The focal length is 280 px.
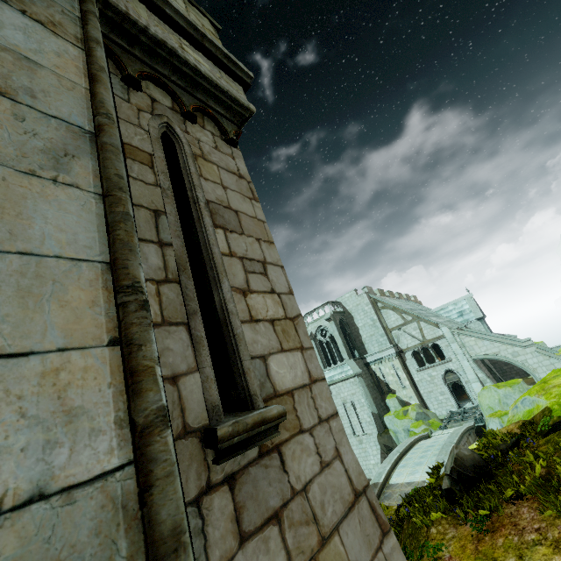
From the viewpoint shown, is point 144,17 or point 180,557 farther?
point 144,17

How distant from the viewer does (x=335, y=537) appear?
1.57 meters

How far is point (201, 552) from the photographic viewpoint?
1128 mm

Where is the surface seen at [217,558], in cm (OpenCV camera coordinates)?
(-26, 114, 115)

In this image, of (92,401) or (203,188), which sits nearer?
(92,401)

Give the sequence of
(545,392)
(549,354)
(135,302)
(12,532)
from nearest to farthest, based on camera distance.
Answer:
(12,532) < (135,302) < (545,392) < (549,354)

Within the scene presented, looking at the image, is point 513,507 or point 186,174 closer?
point 186,174

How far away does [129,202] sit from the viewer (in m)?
1.12

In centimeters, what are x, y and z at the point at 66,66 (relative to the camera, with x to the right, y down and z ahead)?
(-98, -98, 128)

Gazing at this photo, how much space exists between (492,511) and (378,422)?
64.3 ft

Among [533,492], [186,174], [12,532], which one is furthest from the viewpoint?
[533,492]

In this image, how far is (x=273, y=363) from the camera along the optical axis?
193cm

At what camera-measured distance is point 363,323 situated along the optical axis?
3086 cm

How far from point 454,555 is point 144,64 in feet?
36.9

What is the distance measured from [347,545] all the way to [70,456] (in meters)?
1.69

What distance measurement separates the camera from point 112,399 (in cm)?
77

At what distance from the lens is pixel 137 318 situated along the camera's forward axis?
0.90 meters

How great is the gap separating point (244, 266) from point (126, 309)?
1376mm

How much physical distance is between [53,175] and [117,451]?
919 mm

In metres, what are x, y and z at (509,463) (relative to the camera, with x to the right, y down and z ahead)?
(6.56, 5.23, 8.03)

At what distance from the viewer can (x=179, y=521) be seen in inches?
28.2

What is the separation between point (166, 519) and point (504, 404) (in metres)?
24.2

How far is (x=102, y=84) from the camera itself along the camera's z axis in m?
1.34
